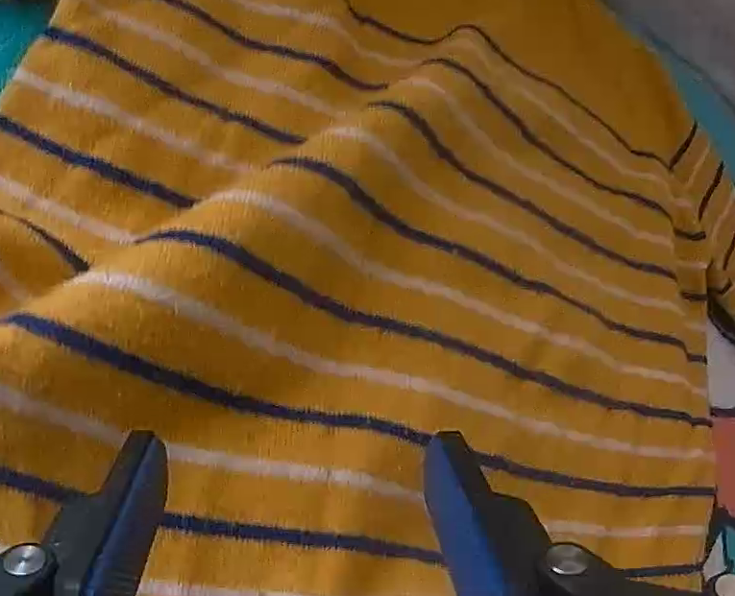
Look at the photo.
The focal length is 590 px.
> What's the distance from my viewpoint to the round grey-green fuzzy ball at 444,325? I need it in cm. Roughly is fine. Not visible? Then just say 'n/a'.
n/a
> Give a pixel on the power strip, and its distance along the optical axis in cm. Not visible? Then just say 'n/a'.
n/a
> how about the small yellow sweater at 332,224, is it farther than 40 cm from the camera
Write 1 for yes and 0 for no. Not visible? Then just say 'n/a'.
0
